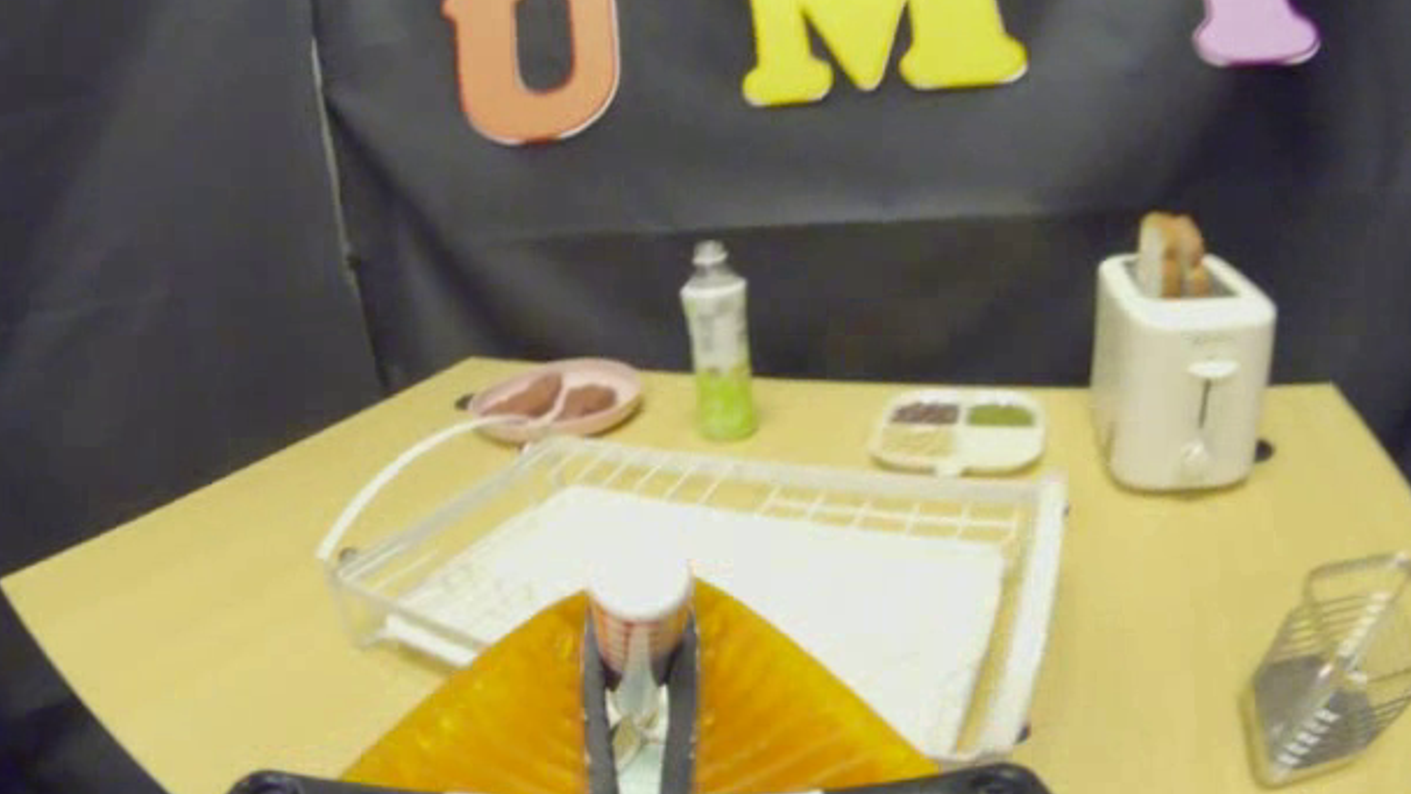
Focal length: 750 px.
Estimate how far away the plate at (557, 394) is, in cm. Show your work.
Actual size: about 20.4 cm
Edges: (467, 410), (642, 391)
Size in the image = sqrt((642 - 467)^2 + (410 - 391)^2) = 176 px
Distance = focal length * actual size / size in the image = 750 * 20.4 / 176 = 86.9 cm
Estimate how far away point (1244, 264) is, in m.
0.660
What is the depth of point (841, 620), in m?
0.395
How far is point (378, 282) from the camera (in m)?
1.210
